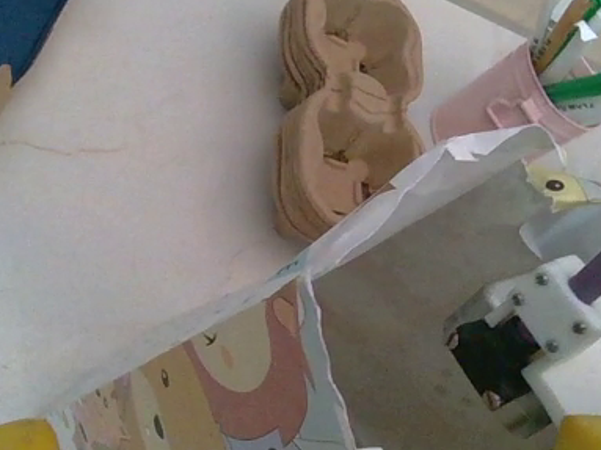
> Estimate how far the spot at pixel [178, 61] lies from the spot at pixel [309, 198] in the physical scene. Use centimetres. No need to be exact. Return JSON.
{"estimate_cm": 16}
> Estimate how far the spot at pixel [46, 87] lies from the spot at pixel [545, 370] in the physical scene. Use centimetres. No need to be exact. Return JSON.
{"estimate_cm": 34}
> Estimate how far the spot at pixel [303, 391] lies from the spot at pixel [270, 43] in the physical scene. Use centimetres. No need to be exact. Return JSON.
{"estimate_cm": 44}
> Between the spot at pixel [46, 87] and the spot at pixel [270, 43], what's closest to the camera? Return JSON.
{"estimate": "spot at pixel [46, 87]"}
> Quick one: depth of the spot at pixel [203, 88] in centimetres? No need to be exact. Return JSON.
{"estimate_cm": 45}
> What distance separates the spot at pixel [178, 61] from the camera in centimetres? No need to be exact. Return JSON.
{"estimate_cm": 44}
